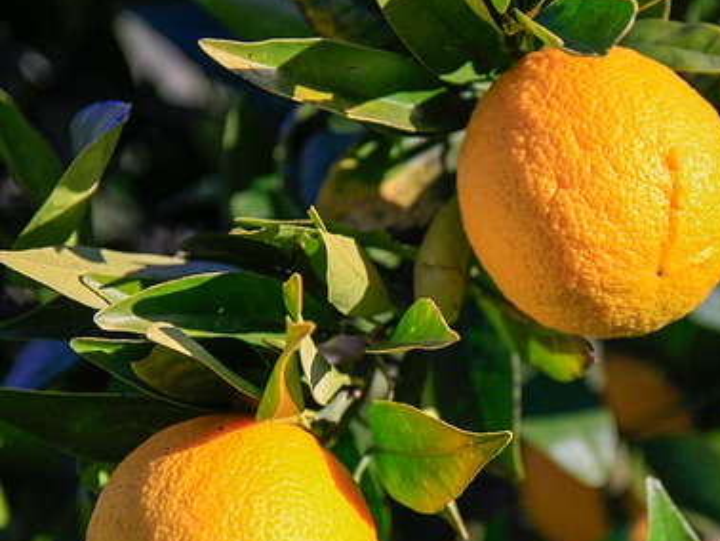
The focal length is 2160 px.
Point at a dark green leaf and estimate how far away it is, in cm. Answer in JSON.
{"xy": [345, 80], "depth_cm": 57.6}
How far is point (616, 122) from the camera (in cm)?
54.6
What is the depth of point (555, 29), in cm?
56.1
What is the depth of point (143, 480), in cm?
53.5
